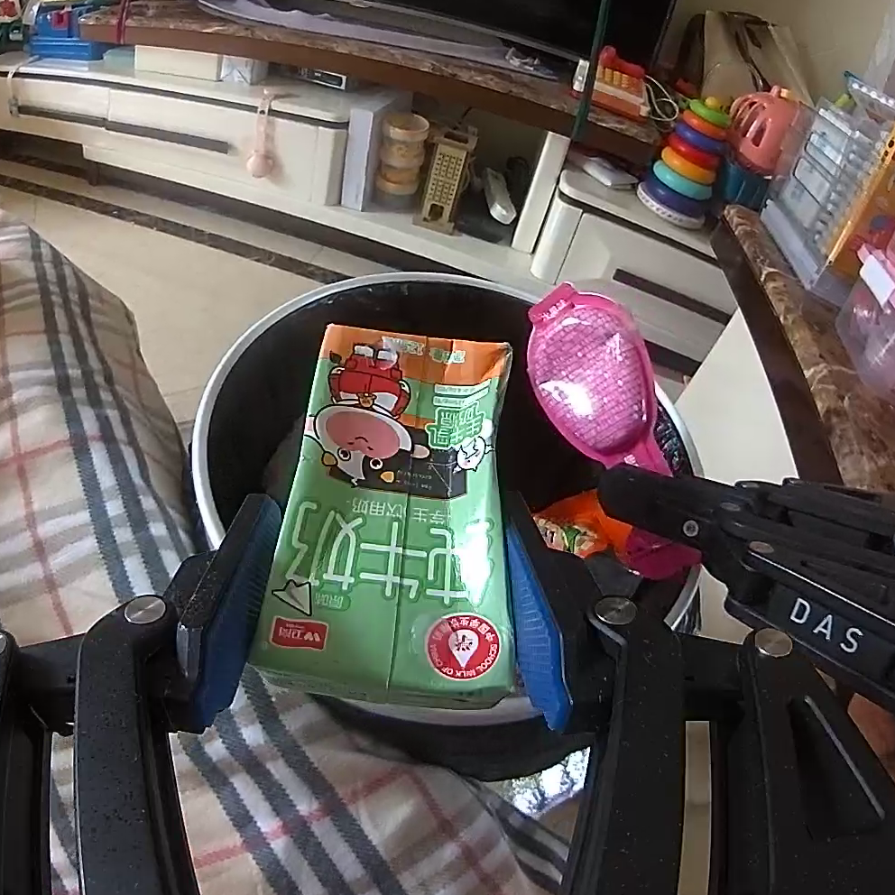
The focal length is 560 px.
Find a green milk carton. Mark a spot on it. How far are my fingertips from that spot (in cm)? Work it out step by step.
Where the fingertips would meet: pixel (377, 510), depth ≈ 13.1 cm
Green milk carton: pixel (387, 600), depth ≈ 9.5 cm
Ahead = object depth - fingertip depth = 9.5 - 13.1 = -3.6 cm
Right of the fingertips ≈ 0.2 cm
Down from the fingertips ≈ 0.8 cm
Straight-line distance = √(ahead² + right² + down²) = √((-3.6)² + 0.2² + 0.8²) = 3.7 cm
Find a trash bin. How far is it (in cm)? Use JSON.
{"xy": [257, 392], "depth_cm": 23.0}
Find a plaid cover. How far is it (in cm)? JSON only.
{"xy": [16, 498], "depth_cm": 17.1}
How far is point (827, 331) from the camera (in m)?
0.441
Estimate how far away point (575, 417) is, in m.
0.182
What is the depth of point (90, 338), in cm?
25.8
